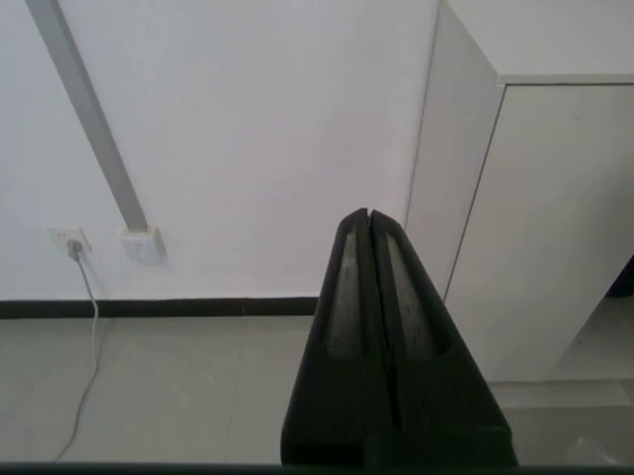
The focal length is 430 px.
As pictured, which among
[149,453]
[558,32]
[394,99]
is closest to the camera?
[558,32]

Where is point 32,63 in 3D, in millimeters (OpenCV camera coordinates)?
(-425, -260, 664)

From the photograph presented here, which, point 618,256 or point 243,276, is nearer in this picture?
point 618,256

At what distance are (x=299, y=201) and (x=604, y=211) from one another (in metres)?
0.506

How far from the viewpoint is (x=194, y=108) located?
71.0 cm

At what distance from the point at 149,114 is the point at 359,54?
1.149 ft

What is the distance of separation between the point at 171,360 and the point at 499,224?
807mm

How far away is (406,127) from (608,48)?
1.117ft

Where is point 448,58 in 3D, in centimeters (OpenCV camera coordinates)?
(16.7, -22.8, 54.6)

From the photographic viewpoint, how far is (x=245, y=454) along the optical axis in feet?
2.852

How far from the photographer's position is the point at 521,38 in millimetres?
432

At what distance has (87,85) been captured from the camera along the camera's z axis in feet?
2.233

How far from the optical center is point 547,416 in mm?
904

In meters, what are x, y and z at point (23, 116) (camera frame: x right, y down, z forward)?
(-0.480, -0.198, 0.726)

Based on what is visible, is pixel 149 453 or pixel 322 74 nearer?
pixel 322 74

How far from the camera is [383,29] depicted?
0.622 m

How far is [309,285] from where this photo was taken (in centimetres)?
101.0

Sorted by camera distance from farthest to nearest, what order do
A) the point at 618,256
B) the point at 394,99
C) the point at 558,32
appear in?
the point at 394,99, the point at 618,256, the point at 558,32

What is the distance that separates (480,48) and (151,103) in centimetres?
50.9

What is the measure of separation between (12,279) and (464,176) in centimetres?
101.5

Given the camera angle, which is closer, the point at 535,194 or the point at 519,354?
the point at 535,194

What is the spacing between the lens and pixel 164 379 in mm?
982

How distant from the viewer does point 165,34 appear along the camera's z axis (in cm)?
63.3
